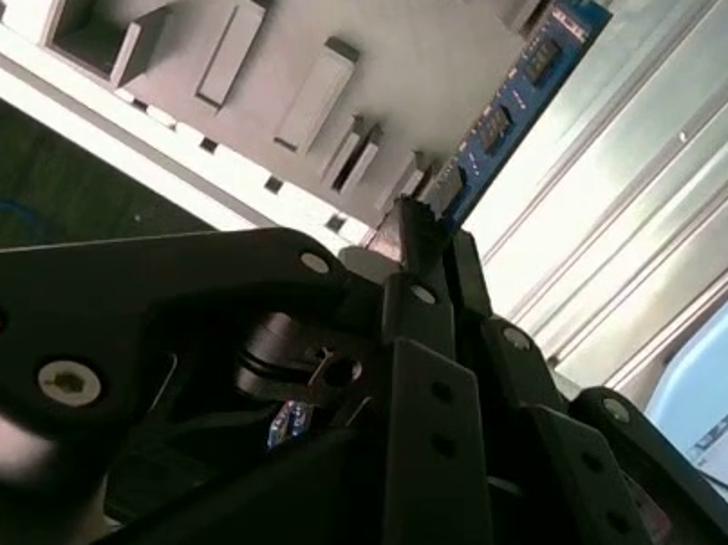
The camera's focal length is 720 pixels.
How far does the camera sit from pixel column 656, row 107, in centimeters? Number only.
35.8
How far does the camera sit from pixel column 197, row 83, in centimeters? Number only.
34.8
How far does the camera sit from pixel column 345, row 132, in centimeters? Number only.
36.7
How far does the camera sit from pixel column 667, row 390, in centimeters? Number only.
40.1
How far does the camera sit from pixel column 91, row 15, in centimeters? Number only.
34.7
